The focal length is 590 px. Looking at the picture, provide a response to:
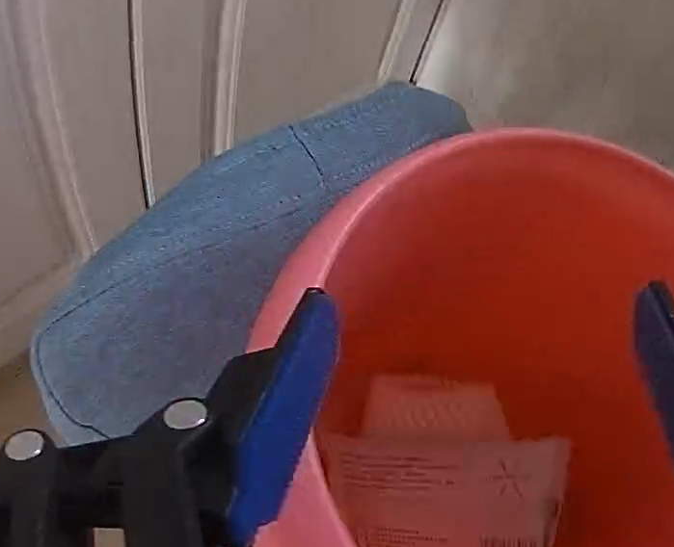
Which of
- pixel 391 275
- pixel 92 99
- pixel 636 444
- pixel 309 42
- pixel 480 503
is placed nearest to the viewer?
pixel 391 275

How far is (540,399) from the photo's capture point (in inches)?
14.02

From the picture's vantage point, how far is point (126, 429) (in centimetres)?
23.0

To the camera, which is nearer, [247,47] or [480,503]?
[480,503]

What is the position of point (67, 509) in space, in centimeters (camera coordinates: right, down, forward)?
(-4.1, 3.6, 7.6)

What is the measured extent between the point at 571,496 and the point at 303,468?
264 millimetres

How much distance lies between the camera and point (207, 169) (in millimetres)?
224

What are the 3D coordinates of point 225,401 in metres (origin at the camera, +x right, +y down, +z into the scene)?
(-0.018, 0.020, 0.092)

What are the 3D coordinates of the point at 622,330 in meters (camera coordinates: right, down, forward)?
(0.144, 0.034, 0.280)

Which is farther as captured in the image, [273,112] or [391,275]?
[273,112]

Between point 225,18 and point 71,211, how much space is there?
0.201 meters

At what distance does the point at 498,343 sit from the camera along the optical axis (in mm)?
344

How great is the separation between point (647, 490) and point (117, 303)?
27.0 cm

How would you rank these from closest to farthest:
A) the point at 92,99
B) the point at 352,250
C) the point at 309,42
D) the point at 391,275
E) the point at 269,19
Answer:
the point at 352,250
the point at 391,275
the point at 92,99
the point at 269,19
the point at 309,42

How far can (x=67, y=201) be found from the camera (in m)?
0.446

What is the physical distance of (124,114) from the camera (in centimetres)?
42.2

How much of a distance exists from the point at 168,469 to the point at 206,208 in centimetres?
15.1

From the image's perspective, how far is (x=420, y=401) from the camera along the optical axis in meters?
0.356

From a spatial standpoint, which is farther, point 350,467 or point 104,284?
point 350,467

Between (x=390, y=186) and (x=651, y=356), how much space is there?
0.363 feet

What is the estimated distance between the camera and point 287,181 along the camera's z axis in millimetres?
228

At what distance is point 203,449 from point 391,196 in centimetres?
12.7

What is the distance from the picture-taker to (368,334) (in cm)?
33.9
